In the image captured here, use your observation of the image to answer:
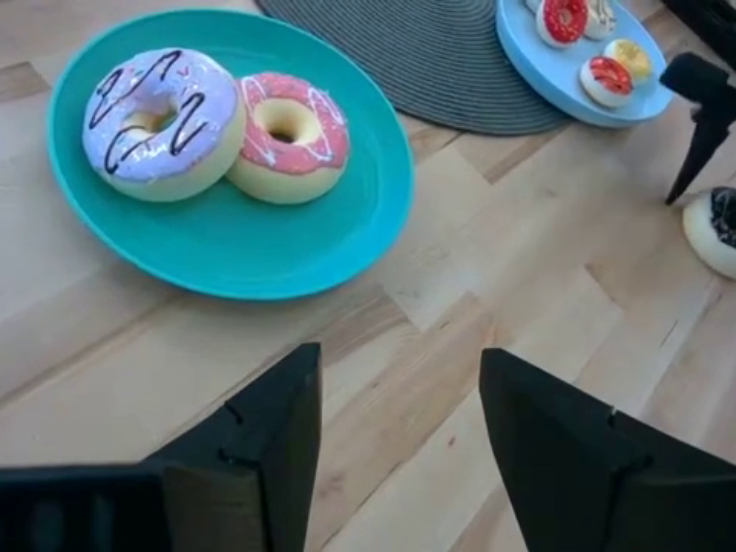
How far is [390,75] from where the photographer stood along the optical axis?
0.367 metres

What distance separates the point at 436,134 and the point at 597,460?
1.048ft

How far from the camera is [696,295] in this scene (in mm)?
401

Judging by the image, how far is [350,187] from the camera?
31.2 cm

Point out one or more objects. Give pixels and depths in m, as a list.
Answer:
- lilac-white donut (161, 120): 0.254 m
- teal plate (223, 247): 0.269 m
- pink donut (290, 135): 0.299 m

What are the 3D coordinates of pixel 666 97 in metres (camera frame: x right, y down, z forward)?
(0.280, -0.168, 0.467)

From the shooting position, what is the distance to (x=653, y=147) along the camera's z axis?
1.484ft

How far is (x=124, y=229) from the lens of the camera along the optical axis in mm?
246

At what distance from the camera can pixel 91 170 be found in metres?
0.252

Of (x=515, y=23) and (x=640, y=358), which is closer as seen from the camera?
(x=640, y=358)

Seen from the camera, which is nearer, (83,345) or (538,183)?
(83,345)

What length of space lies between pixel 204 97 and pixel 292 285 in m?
0.104

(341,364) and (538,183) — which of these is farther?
(538,183)

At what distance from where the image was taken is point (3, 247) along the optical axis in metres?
0.232

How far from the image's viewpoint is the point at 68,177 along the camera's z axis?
23.7cm

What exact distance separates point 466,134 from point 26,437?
0.323 metres

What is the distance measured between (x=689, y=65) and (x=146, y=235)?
15.74 inches

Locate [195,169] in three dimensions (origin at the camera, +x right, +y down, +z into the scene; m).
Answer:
(-0.085, -0.052, 0.243)
